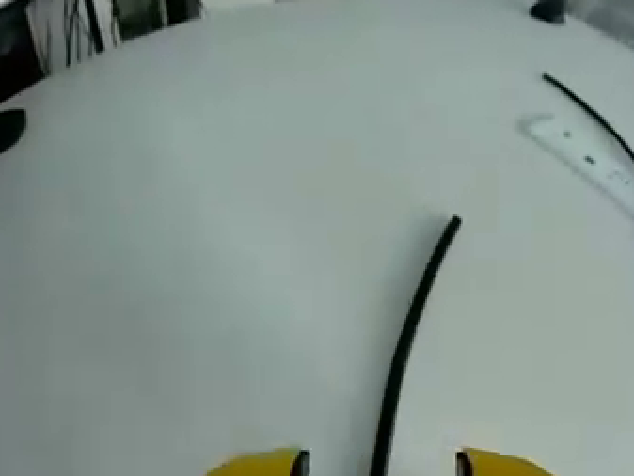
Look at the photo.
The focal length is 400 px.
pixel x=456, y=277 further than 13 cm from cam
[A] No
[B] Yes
B
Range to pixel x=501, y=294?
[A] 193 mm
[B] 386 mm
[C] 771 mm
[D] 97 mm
A
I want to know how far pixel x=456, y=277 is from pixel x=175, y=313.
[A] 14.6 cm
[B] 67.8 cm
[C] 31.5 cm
A
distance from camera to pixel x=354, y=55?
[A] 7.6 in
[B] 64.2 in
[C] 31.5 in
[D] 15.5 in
D
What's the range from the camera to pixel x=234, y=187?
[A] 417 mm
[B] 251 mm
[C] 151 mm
B
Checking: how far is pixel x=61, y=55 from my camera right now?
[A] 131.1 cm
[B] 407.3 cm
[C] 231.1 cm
A
